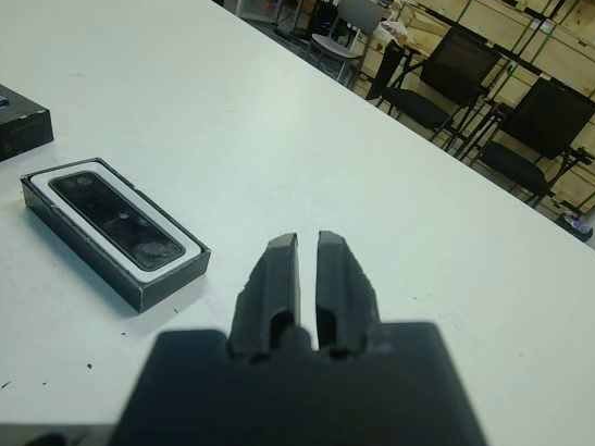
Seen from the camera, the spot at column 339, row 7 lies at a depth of 248.0 cm.
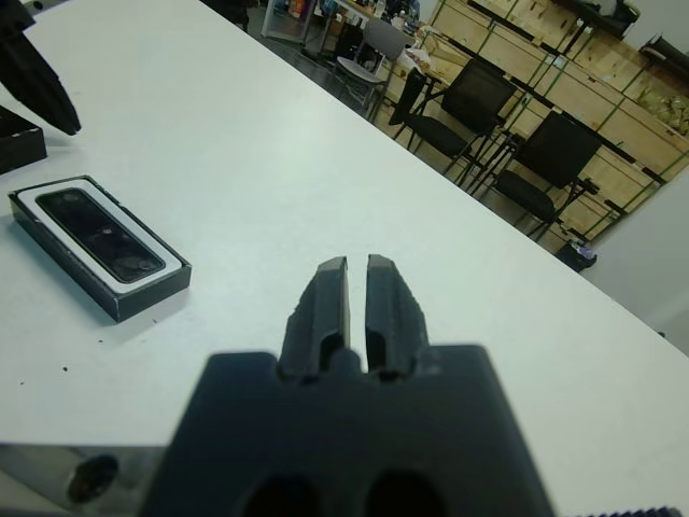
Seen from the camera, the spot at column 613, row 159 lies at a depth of 202.3 cm.
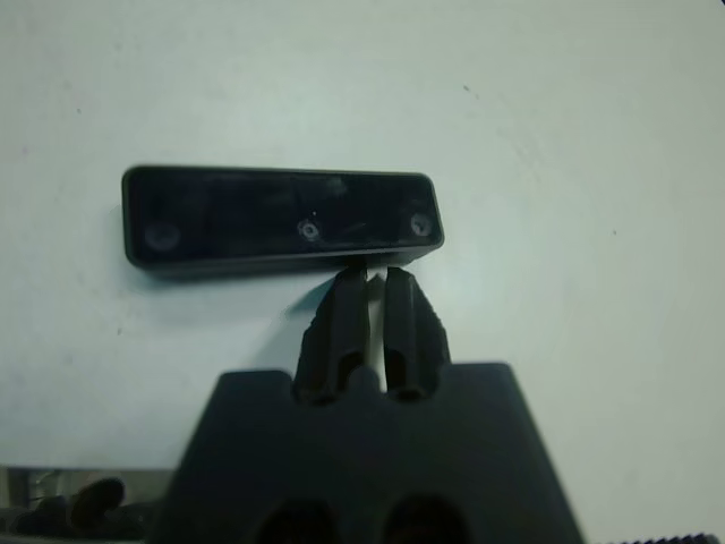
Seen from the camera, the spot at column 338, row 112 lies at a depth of 12.7 cm.
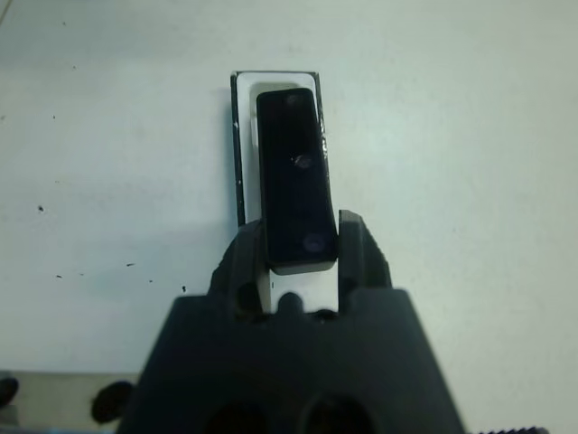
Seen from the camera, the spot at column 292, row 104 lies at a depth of 13.0 cm.
